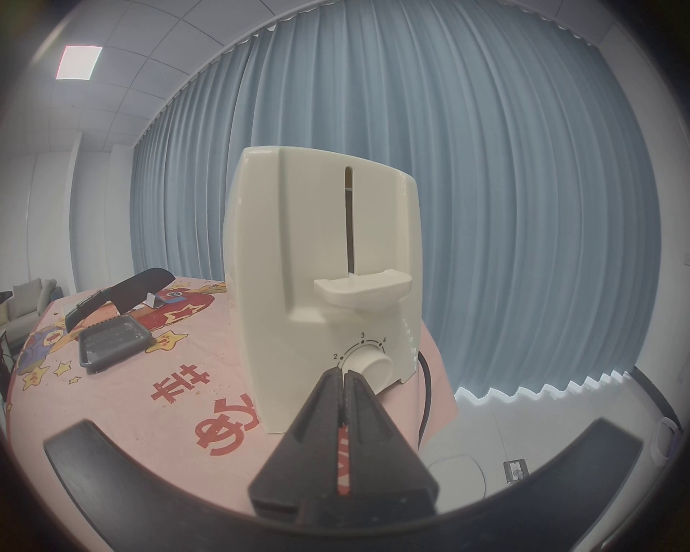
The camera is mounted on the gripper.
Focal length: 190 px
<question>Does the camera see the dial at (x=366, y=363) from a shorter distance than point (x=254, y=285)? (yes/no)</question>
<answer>no</answer>
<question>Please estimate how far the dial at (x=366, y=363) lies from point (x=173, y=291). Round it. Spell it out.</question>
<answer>fifty-nine centimetres</answer>
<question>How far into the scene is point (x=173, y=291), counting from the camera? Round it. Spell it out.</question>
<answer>forty-one centimetres</answer>
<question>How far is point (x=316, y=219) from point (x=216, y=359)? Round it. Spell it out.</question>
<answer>eighteen centimetres</answer>
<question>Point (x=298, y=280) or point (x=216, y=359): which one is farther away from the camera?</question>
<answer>point (x=216, y=359)</answer>
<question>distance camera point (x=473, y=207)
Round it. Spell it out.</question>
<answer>sixty-eight centimetres</answer>
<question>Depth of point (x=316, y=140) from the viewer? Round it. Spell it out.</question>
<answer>eighty-three centimetres</answer>
